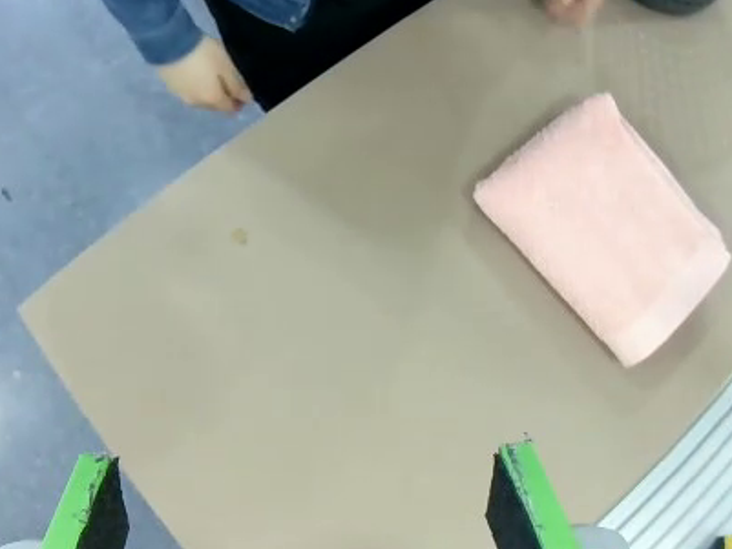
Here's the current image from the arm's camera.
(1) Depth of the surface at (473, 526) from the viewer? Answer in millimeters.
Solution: Close to 669mm.
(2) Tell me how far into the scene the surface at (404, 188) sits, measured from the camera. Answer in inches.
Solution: Around 29.5in.
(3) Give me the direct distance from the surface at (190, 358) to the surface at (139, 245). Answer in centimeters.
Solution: Looks like 14.3cm.
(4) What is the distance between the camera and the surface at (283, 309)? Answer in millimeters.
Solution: 709mm or so.
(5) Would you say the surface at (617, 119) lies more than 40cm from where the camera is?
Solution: Yep.
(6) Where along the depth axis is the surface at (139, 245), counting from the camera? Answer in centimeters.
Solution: Roughly 71.6cm from the viewpoint.
